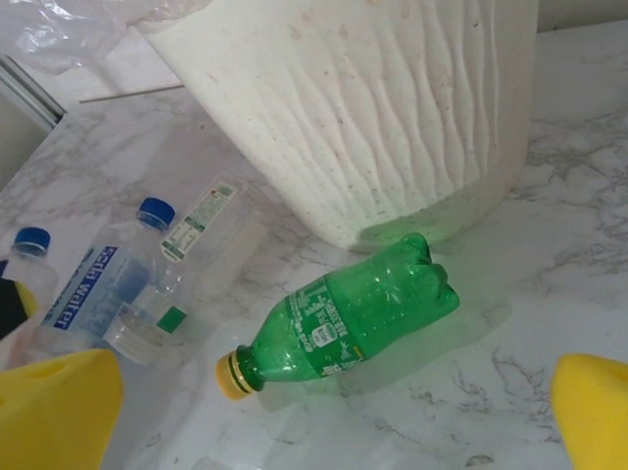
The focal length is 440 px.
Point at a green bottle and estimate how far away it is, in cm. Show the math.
Location: (345, 320)
Opposite edges: (242, 369), (443, 268)
Span in the image = √((443 − 242)² + (369 − 268)²) = 225 px
True span ≈ 14.2 cm
Distance from the camera = focal length × true span / span in the image = 440 × 14.2 / 225 = 27.8 cm
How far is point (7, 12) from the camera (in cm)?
15.6
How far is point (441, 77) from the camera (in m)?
0.214
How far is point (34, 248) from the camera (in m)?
0.416
